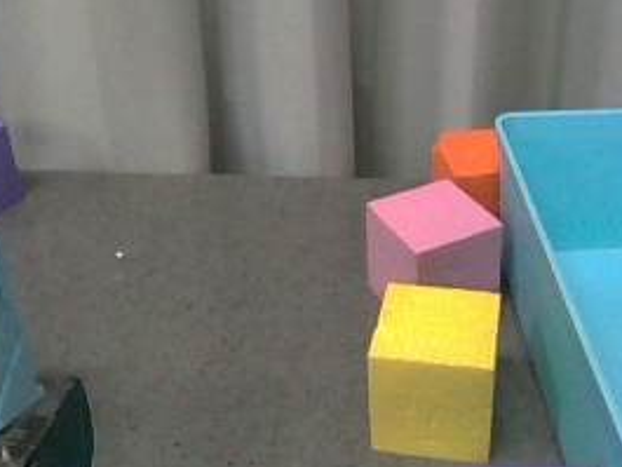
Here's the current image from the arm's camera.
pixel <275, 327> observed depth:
22 inches
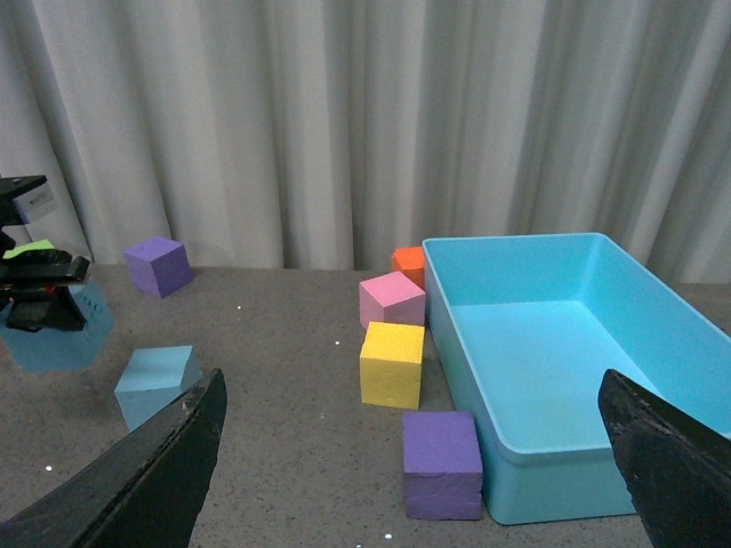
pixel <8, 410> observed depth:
18 inches
